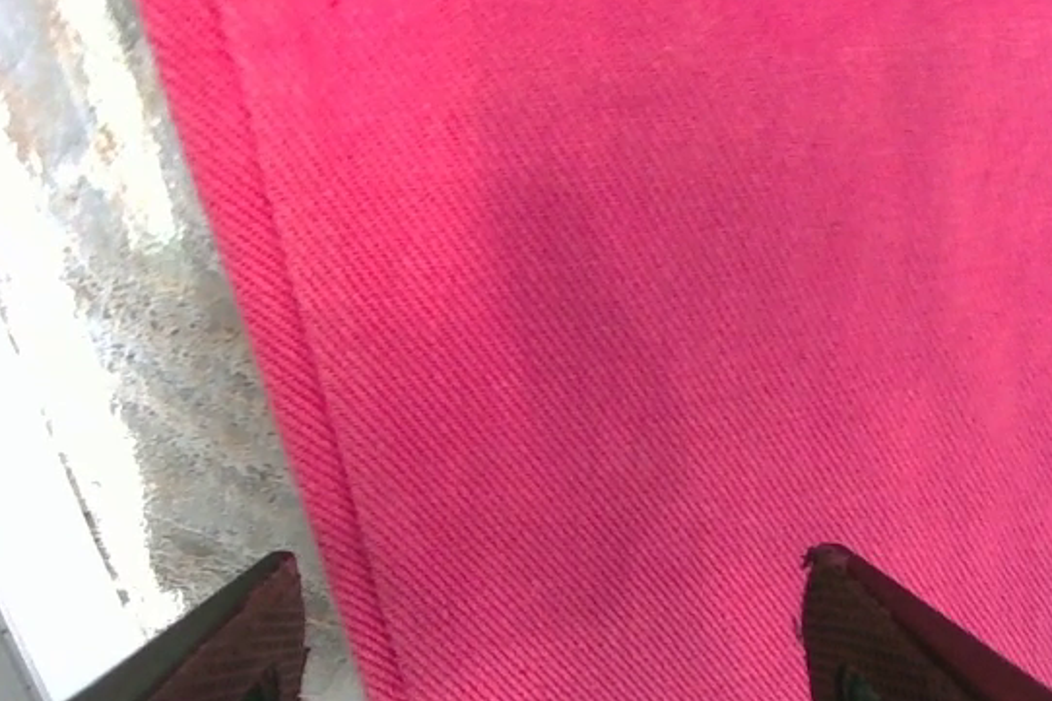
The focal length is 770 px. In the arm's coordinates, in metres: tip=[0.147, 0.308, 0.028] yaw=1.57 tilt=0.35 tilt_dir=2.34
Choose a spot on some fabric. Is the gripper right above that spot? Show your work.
Fabric: at (676, 197)
Spot straight below the gripper: (512, 504)
Gap right in the image: about 0.026 m
Gap up in the image: about 0.046 m
Image right, in the arm's axes = (cos(yaw), sin(yaw)) = (cos(1.57), sin(1.57)) = (0.001, 1.000)
Image up, in the arm's axes = (-sin(yaw), cos(yaw)) = (-1.000, 0.001)
Move = gap right * image right + gap up * image up = 0.026 * (0.001, 1.000) + 0.046 * (-1.000, 0.001) = (-0.046, 0.026) m
New position = tip + move = (0.147, 0.308) + (-0.046, 0.026) = (0.101, 0.334) m
Distance to move = sqrt((-0.046)^2 + 0.026^2) = 0.053 m
Lined up (within 0.02 m)? 0.053 >= 0.02, so no
